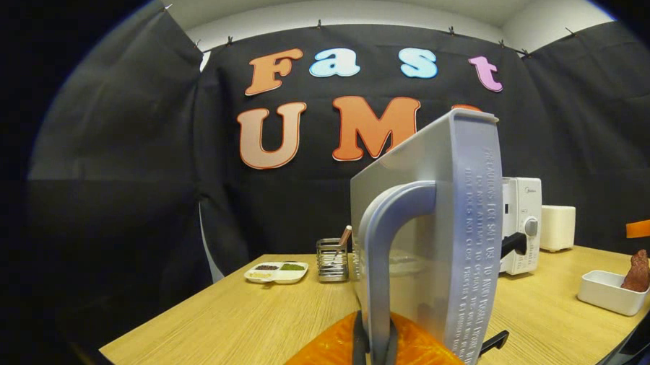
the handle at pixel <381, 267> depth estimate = 94 mm.
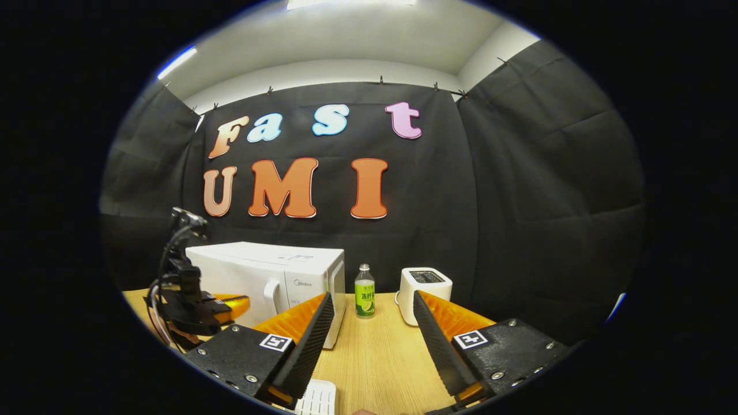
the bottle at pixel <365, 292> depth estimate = 479 mm.
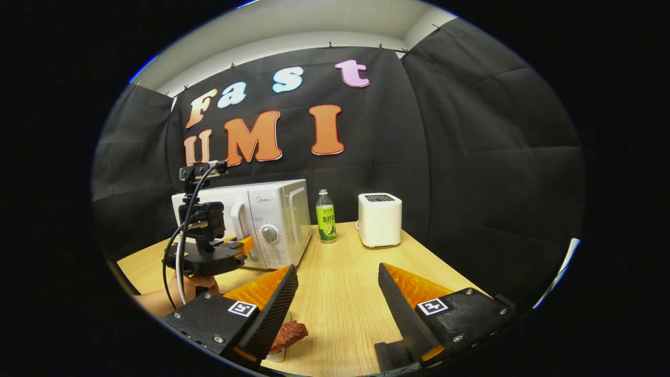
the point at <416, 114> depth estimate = 708 mm.
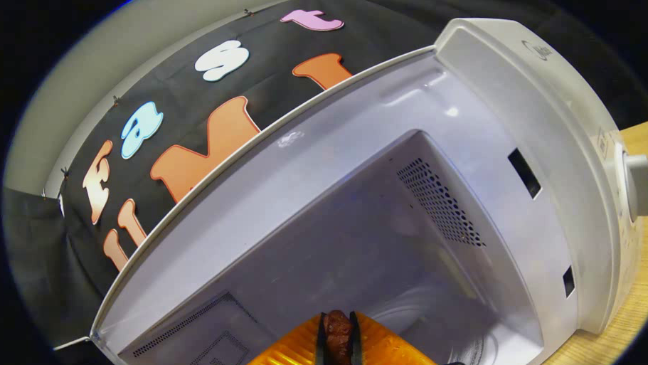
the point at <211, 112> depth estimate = 528 mm.
